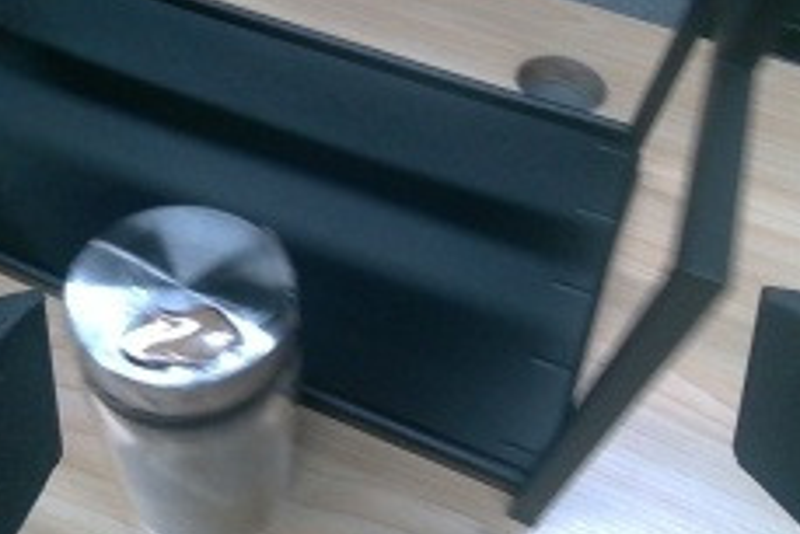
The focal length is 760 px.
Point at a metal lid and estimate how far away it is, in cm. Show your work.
Pixel: (179, 287)
Endpoints: (78, 341), (291, 283)
Size in the image = √((291 − 78)² + (341 − 283)²) = 221 px
True size ≈ 4.7 cm
Depth = focal length × true size ÷ size in the image = 760 × 4.7 ÷ 221 = 16.2 cm
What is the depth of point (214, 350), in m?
0.16
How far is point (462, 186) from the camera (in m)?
0.33
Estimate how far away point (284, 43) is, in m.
0.39
